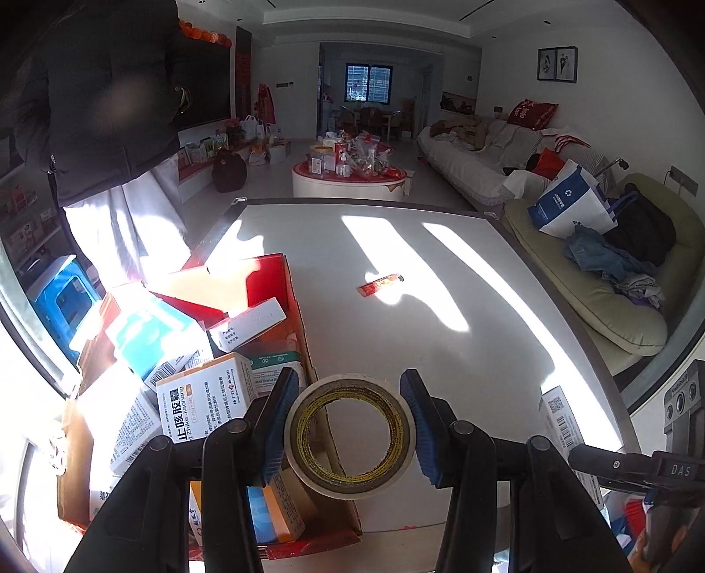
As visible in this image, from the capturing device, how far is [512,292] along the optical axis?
1.389 feet

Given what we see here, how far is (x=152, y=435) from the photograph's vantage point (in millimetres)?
149

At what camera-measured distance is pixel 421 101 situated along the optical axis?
167.75 inches

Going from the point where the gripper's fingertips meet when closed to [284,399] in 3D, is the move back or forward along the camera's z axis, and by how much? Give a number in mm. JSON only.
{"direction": "back", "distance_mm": 31}

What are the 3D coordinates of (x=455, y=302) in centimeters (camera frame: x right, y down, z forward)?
(16.6, -0.2, 39.5)

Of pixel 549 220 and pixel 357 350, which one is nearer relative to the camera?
pixel 357 350

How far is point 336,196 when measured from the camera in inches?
57.33

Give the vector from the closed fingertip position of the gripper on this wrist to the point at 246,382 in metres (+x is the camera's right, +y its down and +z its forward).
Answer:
(-0.065, 0.016, 0.031)

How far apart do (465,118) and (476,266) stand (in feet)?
11.21

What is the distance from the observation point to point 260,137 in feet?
10.06

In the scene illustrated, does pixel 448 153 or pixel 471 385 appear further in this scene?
pixel 448 153

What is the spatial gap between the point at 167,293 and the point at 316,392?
258 millimetres

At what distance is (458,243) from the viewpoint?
542 mm

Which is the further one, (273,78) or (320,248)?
(273,78)

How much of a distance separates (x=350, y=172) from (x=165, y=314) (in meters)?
1.49

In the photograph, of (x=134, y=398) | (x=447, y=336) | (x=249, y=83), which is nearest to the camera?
(x=134, y=398)

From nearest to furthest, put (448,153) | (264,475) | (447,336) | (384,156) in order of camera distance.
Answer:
(264,475) < (447,336) < (384,156) < (448,153)

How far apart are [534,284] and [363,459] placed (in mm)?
462

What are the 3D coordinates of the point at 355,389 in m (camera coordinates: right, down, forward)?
(0.003, 0.036, 0.110)

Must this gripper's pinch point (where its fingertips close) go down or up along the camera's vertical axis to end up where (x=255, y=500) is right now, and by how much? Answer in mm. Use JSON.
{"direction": "down", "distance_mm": 83}

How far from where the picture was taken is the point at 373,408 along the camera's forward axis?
264mm

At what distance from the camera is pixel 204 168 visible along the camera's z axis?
2.10m

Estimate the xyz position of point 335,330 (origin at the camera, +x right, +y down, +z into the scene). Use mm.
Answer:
(-16, 34, 342)

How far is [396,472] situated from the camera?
0.300 ft

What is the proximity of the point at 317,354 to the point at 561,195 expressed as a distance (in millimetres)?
1102

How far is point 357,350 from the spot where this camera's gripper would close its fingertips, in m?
0.19

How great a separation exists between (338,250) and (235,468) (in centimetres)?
44.9
